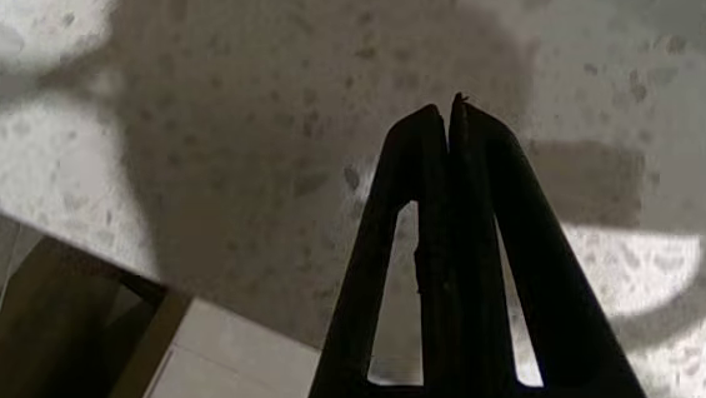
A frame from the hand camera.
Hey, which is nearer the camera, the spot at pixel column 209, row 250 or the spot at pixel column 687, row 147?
the spot at pixel column 687, row 147

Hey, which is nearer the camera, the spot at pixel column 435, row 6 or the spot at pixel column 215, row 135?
the spot at pixel column 435, row 6

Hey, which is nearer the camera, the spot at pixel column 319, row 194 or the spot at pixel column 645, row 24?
the spot at pixel column 645, row 24

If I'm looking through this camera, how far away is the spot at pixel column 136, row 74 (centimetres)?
~15.9 cm

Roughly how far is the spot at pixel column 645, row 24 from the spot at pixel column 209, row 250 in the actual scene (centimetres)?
~10.2 cm

